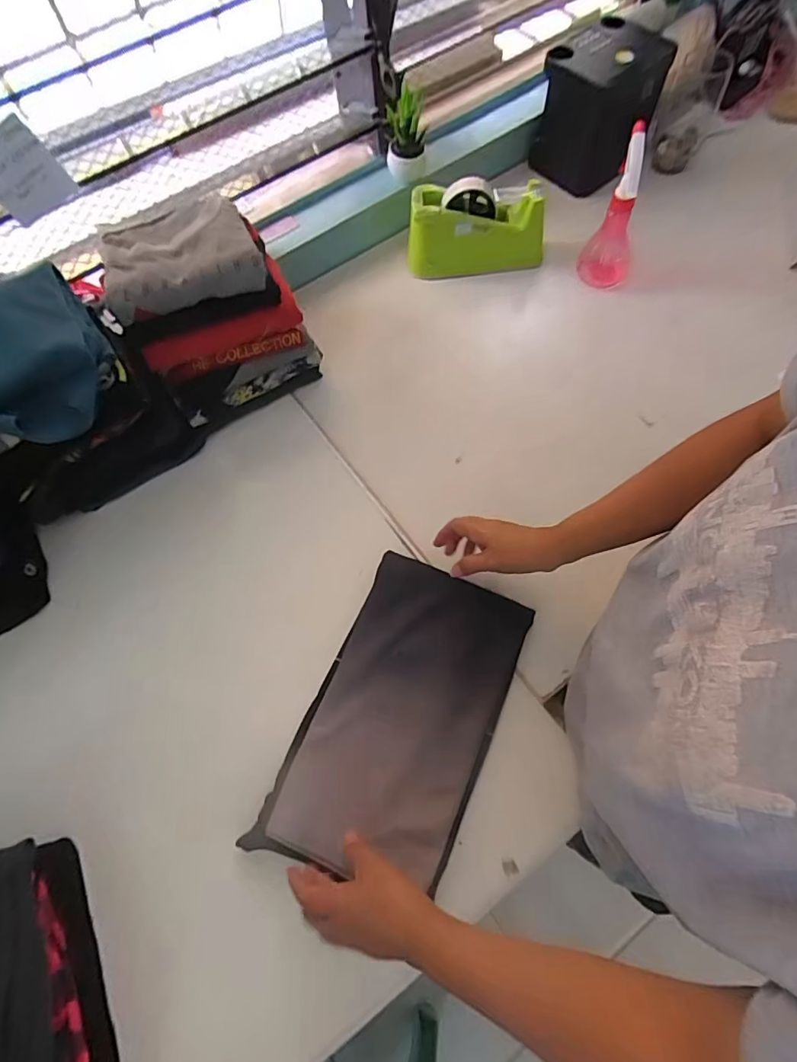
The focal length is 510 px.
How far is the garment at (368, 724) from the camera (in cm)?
52.5
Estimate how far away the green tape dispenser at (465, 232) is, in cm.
73.6
